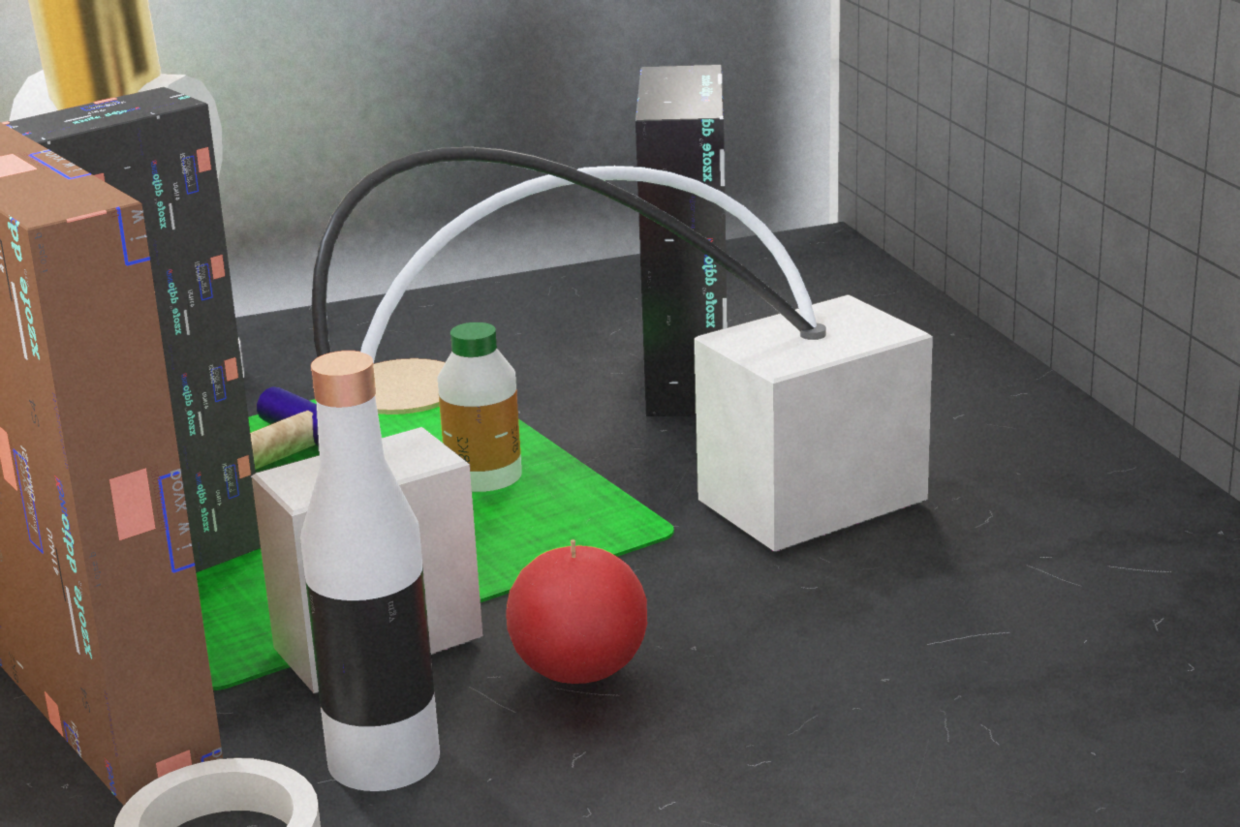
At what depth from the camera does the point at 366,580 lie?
987 millimetres

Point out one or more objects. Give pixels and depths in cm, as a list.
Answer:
- box (667, 260): 139.6 cm

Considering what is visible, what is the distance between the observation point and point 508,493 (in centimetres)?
133.9

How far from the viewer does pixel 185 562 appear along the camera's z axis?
1.00 metres

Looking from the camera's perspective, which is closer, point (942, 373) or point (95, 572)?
point (95, 572)

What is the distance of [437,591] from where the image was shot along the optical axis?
1139 millimetres

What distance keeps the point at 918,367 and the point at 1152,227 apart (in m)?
0.21

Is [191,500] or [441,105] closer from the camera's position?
[191,500]

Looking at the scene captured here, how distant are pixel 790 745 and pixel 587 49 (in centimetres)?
85.5

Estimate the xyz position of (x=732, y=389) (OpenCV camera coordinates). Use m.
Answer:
(0.071, -0.015, 1.242)

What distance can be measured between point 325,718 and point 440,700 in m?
0.10

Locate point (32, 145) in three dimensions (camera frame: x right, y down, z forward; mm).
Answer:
(-301, -137, 1016)

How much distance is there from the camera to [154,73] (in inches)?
55.51

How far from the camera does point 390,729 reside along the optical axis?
102.5cm

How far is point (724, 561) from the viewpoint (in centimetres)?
124.8

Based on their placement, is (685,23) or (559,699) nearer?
(559,699)

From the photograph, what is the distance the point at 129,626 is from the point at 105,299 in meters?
0.17

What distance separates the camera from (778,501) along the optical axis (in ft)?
4.05
